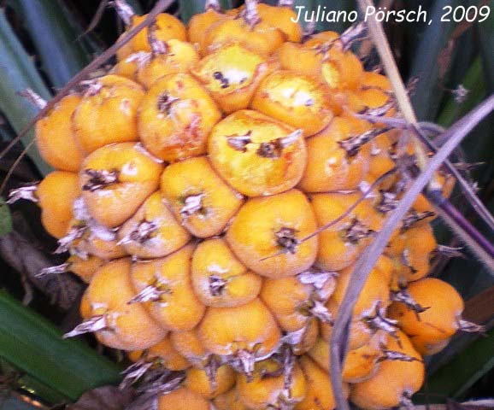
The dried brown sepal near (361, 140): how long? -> Looks like 1.4 centimetres.
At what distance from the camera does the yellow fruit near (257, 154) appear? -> Approximately 23.1 centimetres.
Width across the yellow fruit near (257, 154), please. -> Probably around 2.6 centimetres.
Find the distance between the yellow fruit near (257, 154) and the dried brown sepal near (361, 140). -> Roughly 3.0 centimetres in a straight line.
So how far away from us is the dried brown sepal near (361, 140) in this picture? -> 24.2 centimetres from the camera.
